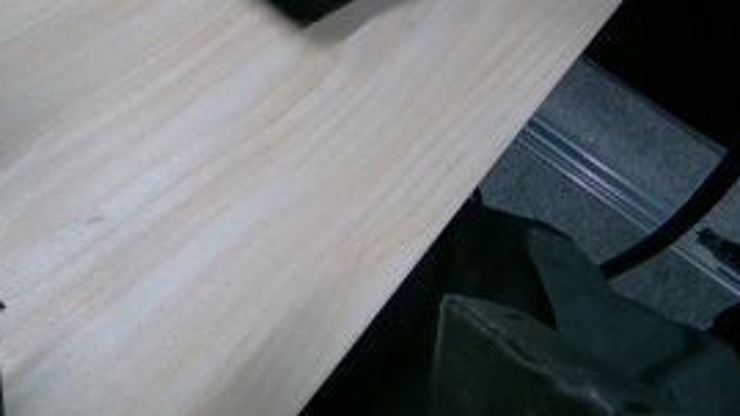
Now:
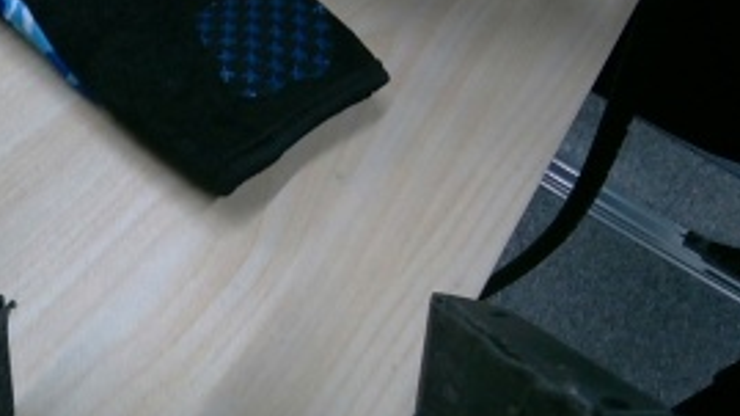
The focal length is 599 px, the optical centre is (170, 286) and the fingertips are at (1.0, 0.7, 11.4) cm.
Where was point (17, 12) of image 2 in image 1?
out of view
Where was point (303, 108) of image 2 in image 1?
out of view
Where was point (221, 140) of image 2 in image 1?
out of view
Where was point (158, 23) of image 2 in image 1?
out of view
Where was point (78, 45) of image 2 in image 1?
out of view
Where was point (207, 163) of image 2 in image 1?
out of view
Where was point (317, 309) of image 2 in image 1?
[388, 118]
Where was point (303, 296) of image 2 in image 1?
[376, 108]
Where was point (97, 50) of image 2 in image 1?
out of view
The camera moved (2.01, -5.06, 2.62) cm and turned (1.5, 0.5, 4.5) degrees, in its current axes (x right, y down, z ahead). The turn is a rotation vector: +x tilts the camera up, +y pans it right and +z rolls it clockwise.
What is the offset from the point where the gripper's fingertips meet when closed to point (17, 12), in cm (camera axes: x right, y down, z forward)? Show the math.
Same point in image 1: out of view, so can't triangulate
Depth ≈ 15.5 cm
Right of the camera = (x − centre x) × depth ÷ focal length = (17 − 170) × 15.5 ÷ 599 = -4.0 cm
Down from the camera = (y − centre y) × depth ÷ focal length = (12 − 286) × 15.5 ÷ 599 = -7.1 cm
From the fingertips = (right, down, depth) − fingertips = (-4.0, -7.1, 15.5) − (1.0, 0.7, 11.4) = (-5.0, -7.8, 4.1) cm
Between the fingers? no
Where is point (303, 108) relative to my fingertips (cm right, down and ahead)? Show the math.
Same point in image 1: out of view, so can't triangulate
Depth ≈ 15.1 cm
Right of the camera = (x − centre x) × depth ÷ focal length = (303 − 170) × 15.1 ÷ 599 = 3.4 cm
Down from the camera = (y − centre y) × depth ÷ focal length = (108 − 286) × 15.1 ÷ 599 = -4.5 cm
From the fingertips = (right, down, depth) − fingertips = (3.4, -4.5, 15.1) − (1.0, 0.7, 11.4) = (2.4, -5.2, 3.7) cm
Between the fingers? no
